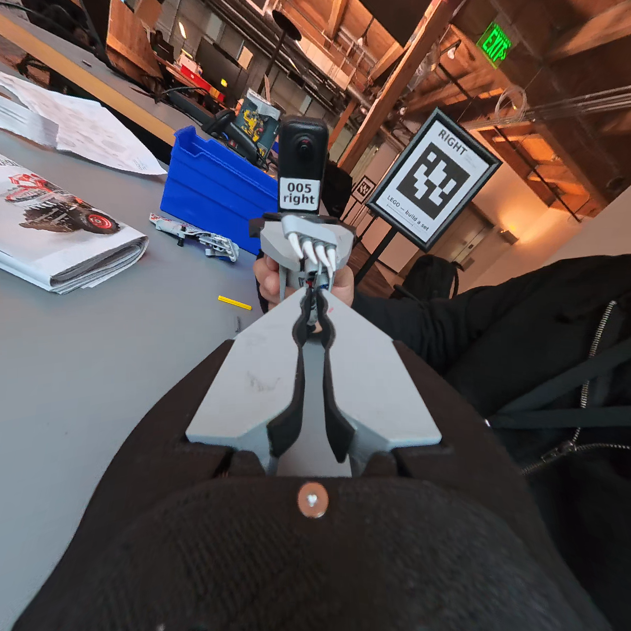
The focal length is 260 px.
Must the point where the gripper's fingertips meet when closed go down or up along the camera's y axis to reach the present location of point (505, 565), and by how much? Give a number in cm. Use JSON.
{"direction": "down", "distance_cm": 5.5}

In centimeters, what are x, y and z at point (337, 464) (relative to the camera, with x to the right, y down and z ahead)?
(1.7, 12.1, 21.5)

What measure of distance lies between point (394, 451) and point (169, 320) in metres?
0.224

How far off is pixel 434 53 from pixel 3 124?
4785mm

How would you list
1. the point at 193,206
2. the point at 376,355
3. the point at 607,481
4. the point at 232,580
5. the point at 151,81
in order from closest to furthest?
1. the point at 232,580
2. the point at 376,355
3. the point at 607,481
4. the point at 193,206
5. the point at 151,81

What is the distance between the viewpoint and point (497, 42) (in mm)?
2913

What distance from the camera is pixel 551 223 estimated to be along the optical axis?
4.692m

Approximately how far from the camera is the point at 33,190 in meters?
0.213

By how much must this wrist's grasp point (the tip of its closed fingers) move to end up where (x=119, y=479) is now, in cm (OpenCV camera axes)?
(-4.2, 5.0, -9.6)

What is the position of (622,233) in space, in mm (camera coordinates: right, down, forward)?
(2581, -693, 2227)

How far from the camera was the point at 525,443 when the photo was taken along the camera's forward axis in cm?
24.8

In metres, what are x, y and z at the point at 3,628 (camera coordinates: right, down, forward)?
(-0.102, 0.102, 0.086)

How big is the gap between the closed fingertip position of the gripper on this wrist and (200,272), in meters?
0.219

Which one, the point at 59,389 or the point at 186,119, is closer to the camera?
the point at 59,389

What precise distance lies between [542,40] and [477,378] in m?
4.605

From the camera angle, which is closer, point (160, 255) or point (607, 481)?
point (607, 481)

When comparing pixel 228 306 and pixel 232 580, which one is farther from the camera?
pixel 228 306

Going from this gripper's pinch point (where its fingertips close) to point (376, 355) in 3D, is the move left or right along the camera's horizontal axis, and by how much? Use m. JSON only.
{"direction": "right", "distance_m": 0.021}

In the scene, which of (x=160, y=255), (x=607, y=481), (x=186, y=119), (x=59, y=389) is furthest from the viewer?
(x=186, y=119)

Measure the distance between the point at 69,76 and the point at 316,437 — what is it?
758 mm

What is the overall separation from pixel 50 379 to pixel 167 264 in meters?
0.173

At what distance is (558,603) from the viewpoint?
4.1 cm

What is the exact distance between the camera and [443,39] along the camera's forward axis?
3515 mm

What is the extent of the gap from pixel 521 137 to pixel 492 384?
556.8 cm

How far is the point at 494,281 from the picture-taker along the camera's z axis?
4808 mm

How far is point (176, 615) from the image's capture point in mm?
38

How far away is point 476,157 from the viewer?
2.450 ft
